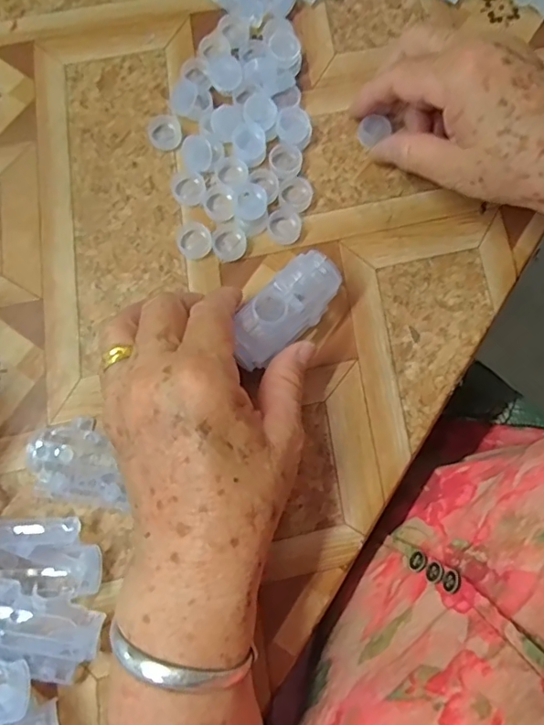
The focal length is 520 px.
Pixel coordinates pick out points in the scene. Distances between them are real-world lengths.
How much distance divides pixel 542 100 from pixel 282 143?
145 millimetres

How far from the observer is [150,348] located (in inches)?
9.11

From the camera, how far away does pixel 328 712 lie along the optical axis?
0.24m

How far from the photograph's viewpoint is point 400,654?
0.807 feet

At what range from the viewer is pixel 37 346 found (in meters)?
0.30

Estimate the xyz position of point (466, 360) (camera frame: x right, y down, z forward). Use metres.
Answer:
(0.112, -0.001, 0.304)

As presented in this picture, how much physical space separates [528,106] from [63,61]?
0.28 metres

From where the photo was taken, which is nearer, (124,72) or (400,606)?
(400,606)

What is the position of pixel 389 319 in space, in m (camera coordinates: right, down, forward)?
(0.069, -0.025, 0.308)

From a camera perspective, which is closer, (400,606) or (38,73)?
(400,606)

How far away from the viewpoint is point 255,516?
213 mm

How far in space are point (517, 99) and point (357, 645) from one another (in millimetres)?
286

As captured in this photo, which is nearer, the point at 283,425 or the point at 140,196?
the point at 283,425

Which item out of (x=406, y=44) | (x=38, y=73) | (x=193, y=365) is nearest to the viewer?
(x=193, y=365)

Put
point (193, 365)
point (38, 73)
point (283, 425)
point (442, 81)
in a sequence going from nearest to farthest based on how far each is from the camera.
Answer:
1. point (193, 365)
2. point (283, 425)
3. point (442, 81)
4. point (38, 73)

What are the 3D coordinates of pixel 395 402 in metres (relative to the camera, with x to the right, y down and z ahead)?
(0.070, 0.023, 0.296)

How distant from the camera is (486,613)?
0.23 meters

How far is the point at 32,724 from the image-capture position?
9.34 inches

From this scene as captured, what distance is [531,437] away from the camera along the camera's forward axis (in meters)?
0.42

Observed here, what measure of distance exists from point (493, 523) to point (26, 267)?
29.5 centimetres

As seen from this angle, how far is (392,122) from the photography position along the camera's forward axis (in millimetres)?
340

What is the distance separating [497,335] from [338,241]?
1.00 m

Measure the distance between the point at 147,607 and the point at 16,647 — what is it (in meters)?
0.09
